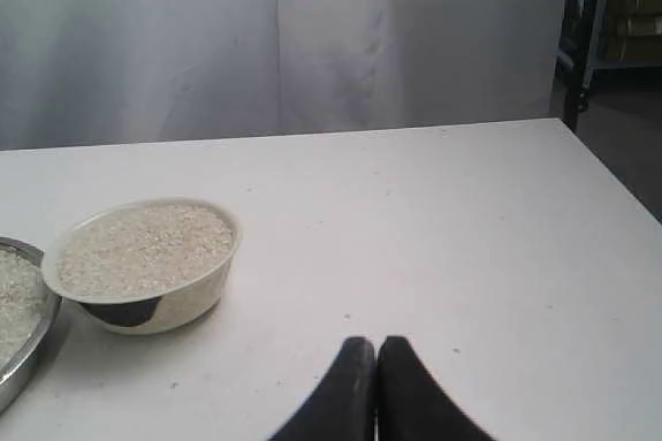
- To grasp the white bowl seen at column 152, row 313, what opening width is needed? Report lengths in centimetres. Return JSON.
- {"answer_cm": 11.8}
